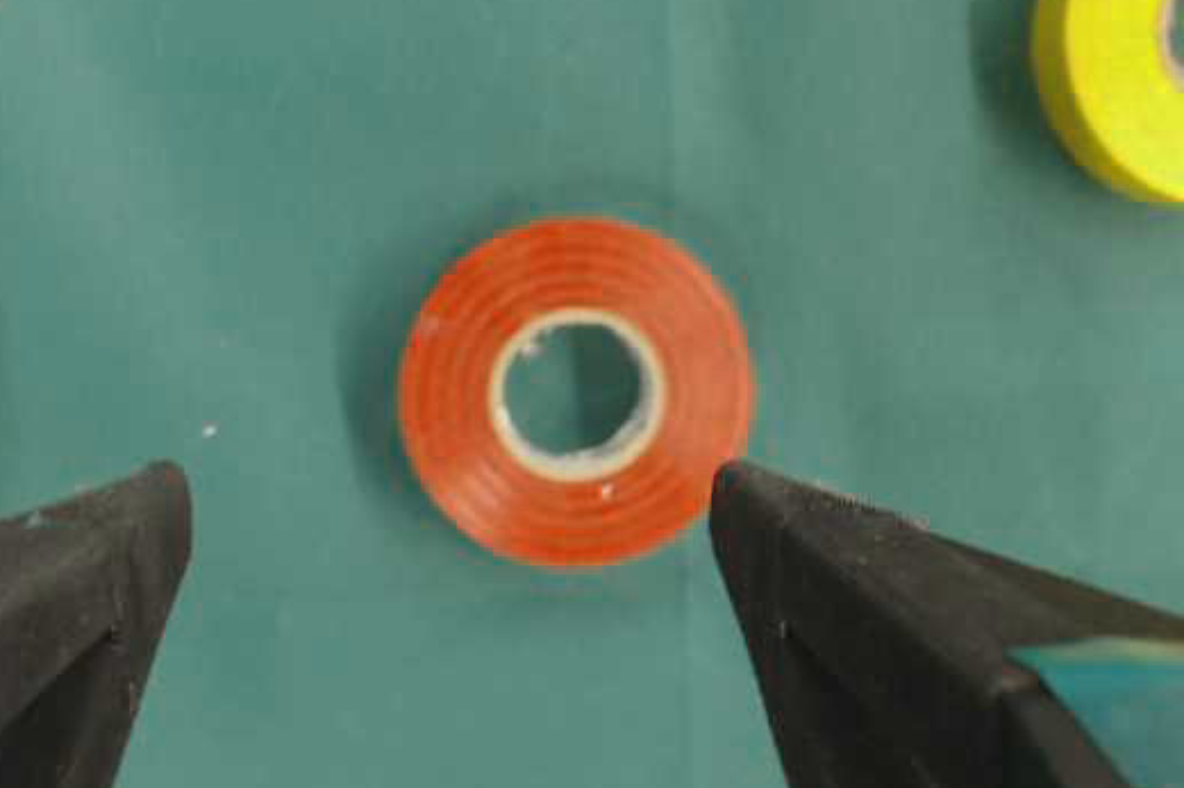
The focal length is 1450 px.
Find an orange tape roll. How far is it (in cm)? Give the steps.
Position in the image: (589, 507)
Opposite edges: (398, 392), (753, 392)
Size in the image = 753 - 398 = 355 px
Real size ~ 7.4 cm
Distance from the camera = focal length * real size / size in the image = 1450 * 7.4 / 355 = 30.2 cm
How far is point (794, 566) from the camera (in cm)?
13.8
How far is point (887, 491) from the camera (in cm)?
32.4
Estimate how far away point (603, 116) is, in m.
0.310
